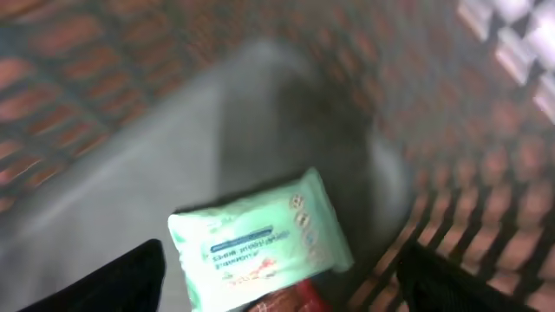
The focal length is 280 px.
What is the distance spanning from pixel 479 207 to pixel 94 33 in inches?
10.57

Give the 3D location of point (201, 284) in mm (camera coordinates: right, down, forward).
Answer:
(-56, 94, 204)

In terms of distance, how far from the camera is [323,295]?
0.236 metres

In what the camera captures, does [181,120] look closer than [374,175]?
Yes

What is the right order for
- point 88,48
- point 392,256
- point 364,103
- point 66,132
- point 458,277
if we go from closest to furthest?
point 458,277 → point 88,48 → point 66,132 → point 392,256 → point 364,103

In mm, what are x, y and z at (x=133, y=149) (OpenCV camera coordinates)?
(-119, -5, 231)

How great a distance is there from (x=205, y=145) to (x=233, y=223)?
0.073 metres

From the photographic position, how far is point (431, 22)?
173mm

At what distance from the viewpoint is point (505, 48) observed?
0.154m

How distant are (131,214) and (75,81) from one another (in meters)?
0.111

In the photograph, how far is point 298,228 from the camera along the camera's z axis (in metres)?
0.226

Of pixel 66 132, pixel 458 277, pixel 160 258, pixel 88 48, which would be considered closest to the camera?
pixel 458 277

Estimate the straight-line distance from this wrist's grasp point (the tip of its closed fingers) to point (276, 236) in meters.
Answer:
0.129

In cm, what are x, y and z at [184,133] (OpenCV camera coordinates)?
(-8.2, -1.9, 24.3)

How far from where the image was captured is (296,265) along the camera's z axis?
225mm

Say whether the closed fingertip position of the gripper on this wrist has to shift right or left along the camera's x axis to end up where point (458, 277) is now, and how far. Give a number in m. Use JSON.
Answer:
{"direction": "right", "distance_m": 0.043}

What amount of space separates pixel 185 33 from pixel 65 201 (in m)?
0.155

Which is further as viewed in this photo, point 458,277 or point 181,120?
point 181,120

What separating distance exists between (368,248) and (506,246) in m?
0.105

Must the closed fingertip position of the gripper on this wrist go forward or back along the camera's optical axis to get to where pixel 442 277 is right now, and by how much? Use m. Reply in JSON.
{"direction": "back", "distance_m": 0.027}

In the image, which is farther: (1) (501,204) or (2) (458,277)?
(1) (501,204)

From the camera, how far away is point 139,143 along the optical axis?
23.3 centimetres

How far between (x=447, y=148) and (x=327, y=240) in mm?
126

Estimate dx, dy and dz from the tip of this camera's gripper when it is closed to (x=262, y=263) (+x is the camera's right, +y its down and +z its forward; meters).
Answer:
(-0.012, 0.049, 0.120)

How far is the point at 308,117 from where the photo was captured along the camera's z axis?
27.2 centimetres

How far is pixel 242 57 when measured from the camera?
10.55 inches

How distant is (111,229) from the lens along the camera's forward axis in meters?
0.216
